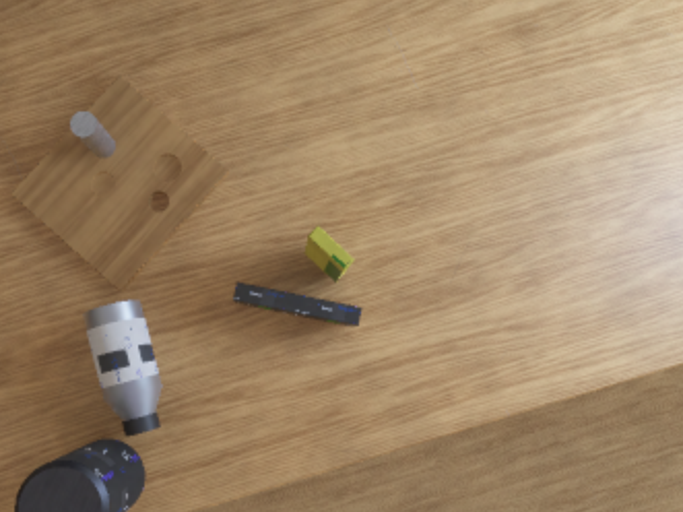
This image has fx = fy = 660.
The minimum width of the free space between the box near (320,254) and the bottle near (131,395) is 0.147 m.
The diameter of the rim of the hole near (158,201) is 0.018 m.
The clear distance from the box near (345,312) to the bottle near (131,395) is 0.078 m.
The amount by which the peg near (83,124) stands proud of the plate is 0.057 m.
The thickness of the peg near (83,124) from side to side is 0.021 m.
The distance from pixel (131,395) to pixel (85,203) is 0.177 m.
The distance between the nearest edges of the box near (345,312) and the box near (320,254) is 0.021 m.
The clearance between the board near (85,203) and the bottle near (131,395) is 0.014 m.
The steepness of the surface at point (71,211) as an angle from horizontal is 0°.
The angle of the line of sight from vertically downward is 10°.
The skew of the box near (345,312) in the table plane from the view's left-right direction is 11°.
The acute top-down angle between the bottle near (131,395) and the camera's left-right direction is 75°.
